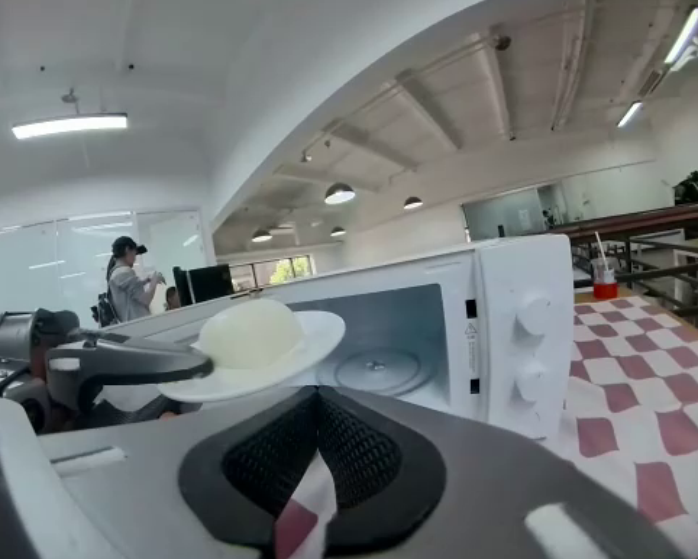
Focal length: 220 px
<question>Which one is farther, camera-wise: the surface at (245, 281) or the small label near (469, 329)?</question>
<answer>the surface at (245, 281)</answer>
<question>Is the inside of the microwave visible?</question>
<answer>Yes, the inside of the microwave can be seen.</answer>
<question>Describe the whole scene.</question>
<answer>A robot gripper holds a white plate with a pale, rounded item on it in front of an open white microwave. The microwave sits by a red and white checked tablecloth in a bright room with white walls and ceiling lights. A person wearing a dark cap stands in the background on the left.</answer>
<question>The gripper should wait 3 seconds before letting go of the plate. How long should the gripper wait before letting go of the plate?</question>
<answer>3 seconds</answer>
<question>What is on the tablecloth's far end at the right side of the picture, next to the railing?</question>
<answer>A cup of red drink with a straw</answer>
